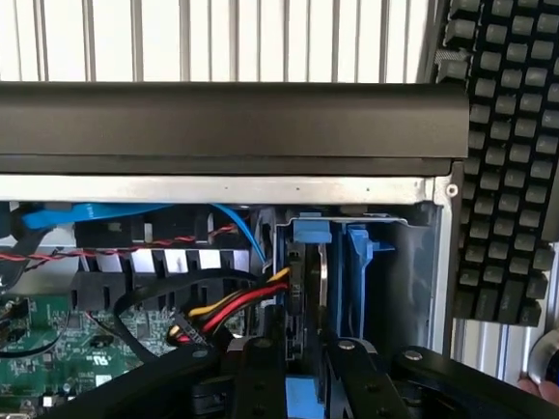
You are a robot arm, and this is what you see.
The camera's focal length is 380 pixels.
[request] Point 548,56 is how far from the camera (millimeters)?
[reply] Approximately 282 mm.
[request] What depth would a depth sensor at the camera report for point 82,275 (millimeters)?
[reply] Approximately 232 mm.
[request] What is the distance between the camera and point 504,260 (millimeters)?
[reply] Approximately 308 mm.
[request] Point 446,377 or point 44,397: which one is farther away from the camera?
[reply] Point 44,397.
[request] Which is closest to the camera between point 287,110 and point 63,359?
[reply] Point 287,110.
[request] What's the spatial distance between point 287,110 and point 82,275 (millimeters)?
[reply] Approximately 171 mm.
